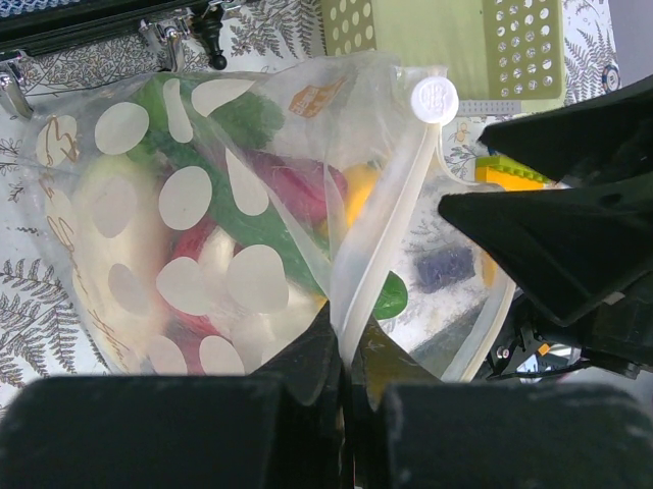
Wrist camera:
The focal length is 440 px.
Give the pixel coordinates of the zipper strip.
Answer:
x=390, y=209
